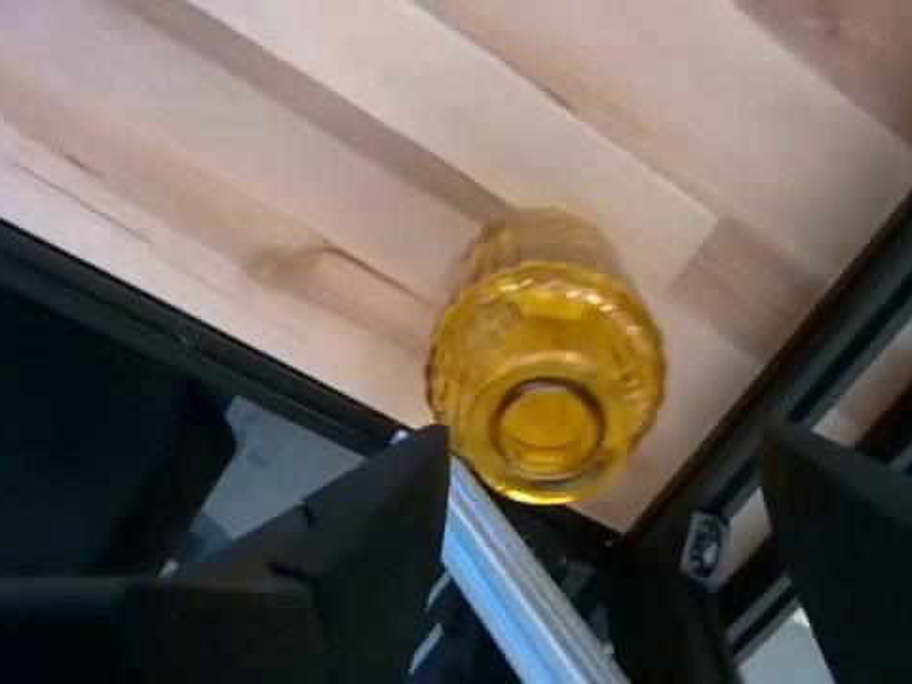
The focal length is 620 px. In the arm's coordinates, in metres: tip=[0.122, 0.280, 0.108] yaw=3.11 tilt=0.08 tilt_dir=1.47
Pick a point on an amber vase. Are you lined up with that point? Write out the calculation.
Amber vase: pixel (544, 358)
Where the gripper would land: (598, 383)
Offset right in the picture ≈ -0.011 m
Offset up in the picture ≈ 0.007 m
Picture right, in the arm's axes = (cos(yaw), sin(yaw)) = (cos(3.11), sin(3.11)) = (-1.000, 0.032)
Picture up, in the arm's axes = (-sin(yaw), cos(yaw)) = (-0.032, -1.000)
Move = offset right · picture right + offset up · picture up = -0.011 · (-1.000, 0.032) + 0.007 · (-0.032, -1.000) = (0.011, -0.007) m
Goal = tip + move = (0.122, 0.280) + (0.011, -0.007) = (0.133, 0.273) m
Distance to move = √(0.011² + (-0.007)²) = 0.013 m
Lined up (within 0.02 m)? 0.013 < 0.02, so yes
